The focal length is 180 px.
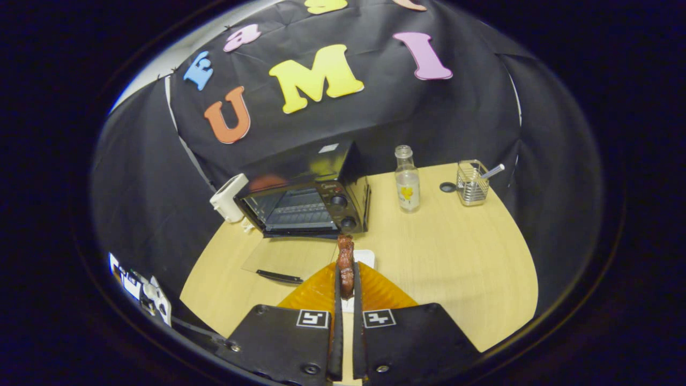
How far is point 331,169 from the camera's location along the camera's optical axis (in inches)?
14.73

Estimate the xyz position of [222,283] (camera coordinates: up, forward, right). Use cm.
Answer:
(-34.0, 40.8, -42.1)

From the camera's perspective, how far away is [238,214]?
0.706 m

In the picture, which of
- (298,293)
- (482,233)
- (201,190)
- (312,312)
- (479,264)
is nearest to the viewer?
(312,312)

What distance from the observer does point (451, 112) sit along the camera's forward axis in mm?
524

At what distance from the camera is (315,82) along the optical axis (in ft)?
1.820

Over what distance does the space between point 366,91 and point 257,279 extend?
82.7cm

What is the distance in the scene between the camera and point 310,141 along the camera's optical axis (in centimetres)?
73.1

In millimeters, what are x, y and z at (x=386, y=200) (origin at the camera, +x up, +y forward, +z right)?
(-15, 533, 133)

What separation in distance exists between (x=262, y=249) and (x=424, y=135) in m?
0.790

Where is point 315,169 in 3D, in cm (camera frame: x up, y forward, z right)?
(7.3, 40.2, -6.9)

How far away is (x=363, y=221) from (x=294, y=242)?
0.228m

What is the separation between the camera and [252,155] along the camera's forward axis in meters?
0.801

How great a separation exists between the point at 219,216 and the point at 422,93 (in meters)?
1.398

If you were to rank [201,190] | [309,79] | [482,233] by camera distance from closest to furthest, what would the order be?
[482,233] → [309,79] → [201,190]

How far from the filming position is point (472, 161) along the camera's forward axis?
17.04 inches

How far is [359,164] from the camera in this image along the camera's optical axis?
1.664 ft

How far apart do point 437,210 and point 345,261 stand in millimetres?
396

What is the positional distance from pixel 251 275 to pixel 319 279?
46.2 centimetres

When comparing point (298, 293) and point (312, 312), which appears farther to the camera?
point (298, 293)

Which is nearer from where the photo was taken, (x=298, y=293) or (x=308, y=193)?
(x=298, y=293)

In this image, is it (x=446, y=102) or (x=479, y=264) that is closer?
(x=479, y=264)

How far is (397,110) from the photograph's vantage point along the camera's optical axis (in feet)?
1.905
